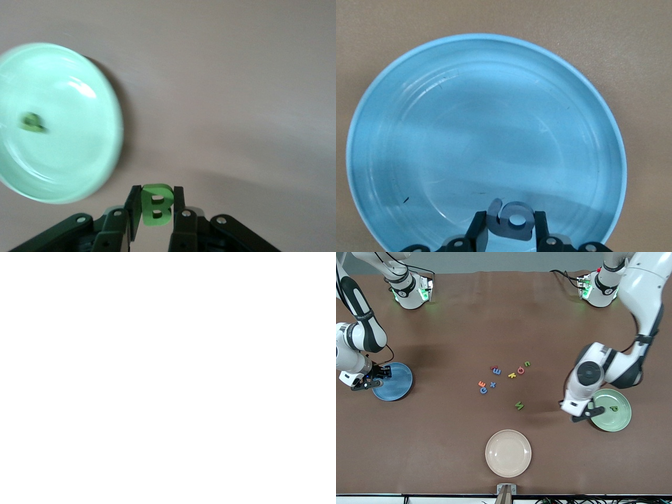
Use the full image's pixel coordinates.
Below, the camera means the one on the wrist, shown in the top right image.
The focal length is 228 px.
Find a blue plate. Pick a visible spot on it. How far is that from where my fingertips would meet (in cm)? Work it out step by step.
Where the fingertips would meet: at (510, 224), depth ≈ 16.4 cm
Blue plate: at (583, 117), depth ≈ 15.6 cm
Forward = object depth - fingertip depth = 15.6 - 16.4 = -0.8 cm
Right of the fingertips ≈ 5.0 cm
Down from the fingertips ≈ -7.6 cm
Distance = √(forward² + right² + down²) = √((-0.8)² + 5.0² + (-7.6)²) = 9.1 cm
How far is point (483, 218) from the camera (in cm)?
14.7
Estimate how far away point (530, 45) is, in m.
0.135
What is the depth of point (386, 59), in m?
0.165
